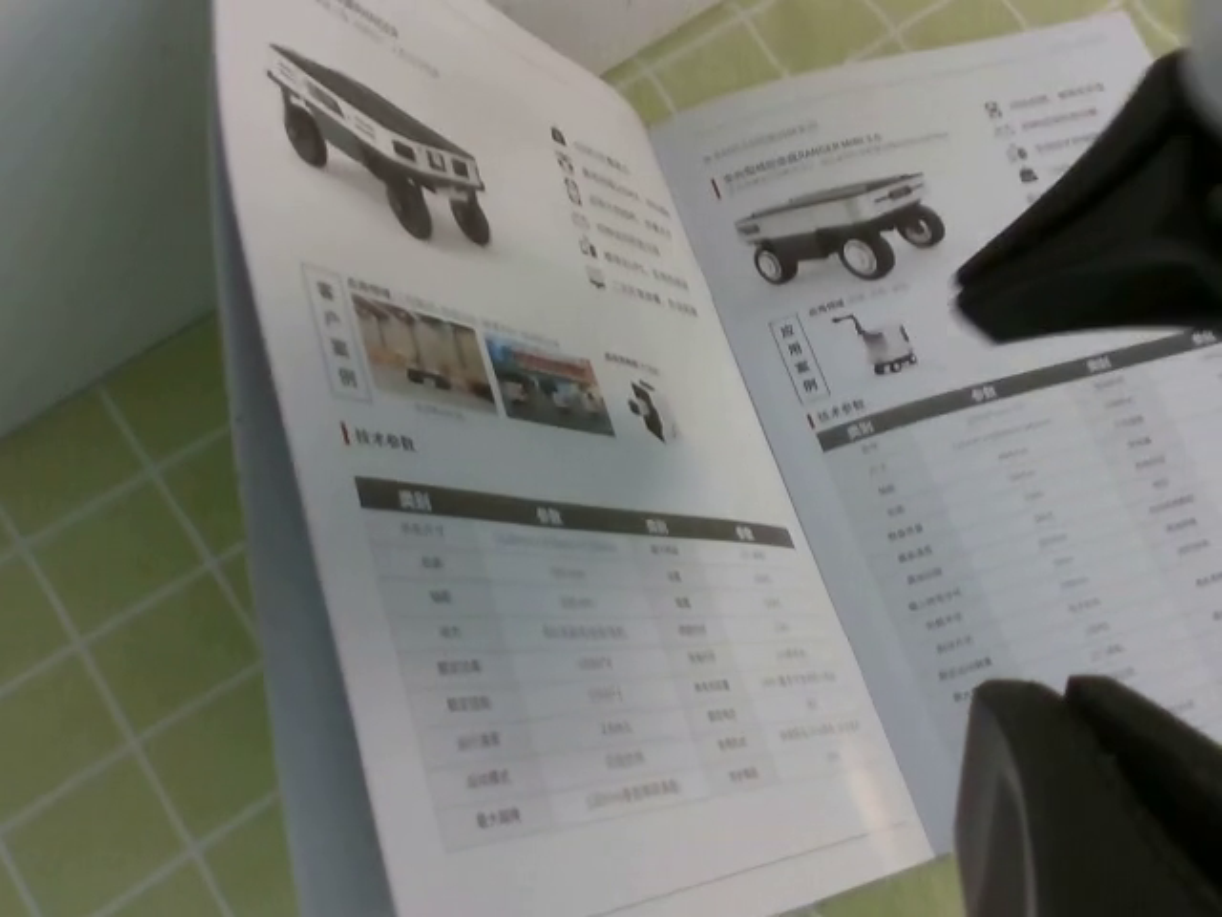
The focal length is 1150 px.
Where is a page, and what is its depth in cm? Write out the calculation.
Location: (1007, 511)
Opposite edges: (789, 492), (1194, 334)
Span in pixels = √((1194 - 789)² + (492 - 334)²) = 435 px
Actual span ≈ 17.4 cm
Depth = focal length × actual span / span in pixels = 1150 × 17.4 / 435 = 46.0 cm
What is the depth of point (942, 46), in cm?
50.9
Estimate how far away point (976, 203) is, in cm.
47.6
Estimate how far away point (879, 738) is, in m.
0.386
